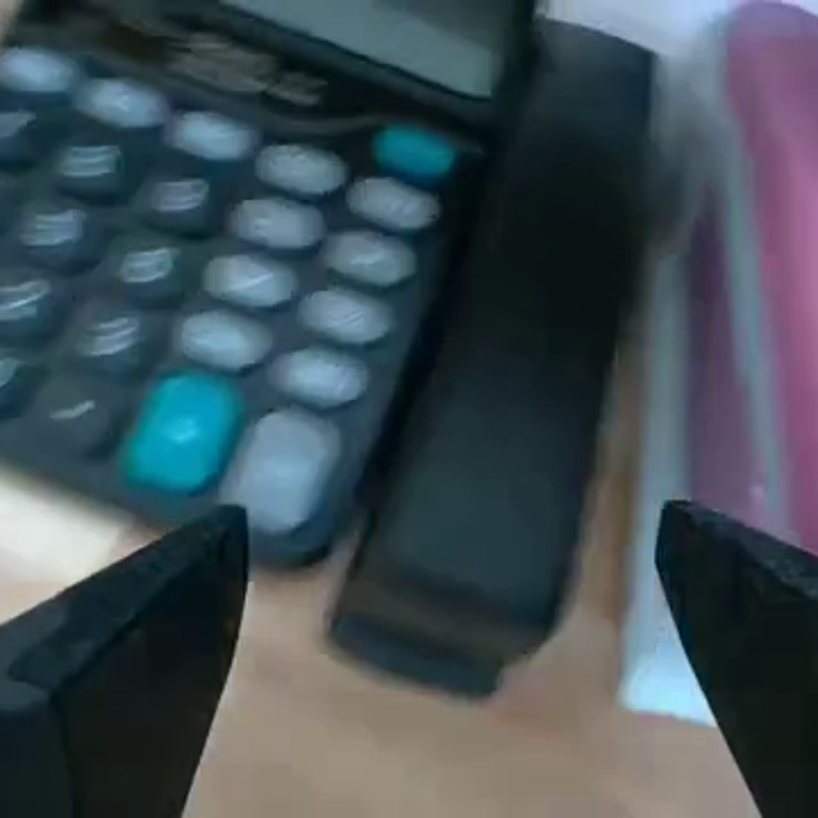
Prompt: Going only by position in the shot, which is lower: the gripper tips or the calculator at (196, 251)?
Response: the gripper tips

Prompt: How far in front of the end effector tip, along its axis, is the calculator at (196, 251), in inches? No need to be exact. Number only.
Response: 2

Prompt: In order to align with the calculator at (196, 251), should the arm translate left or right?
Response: left

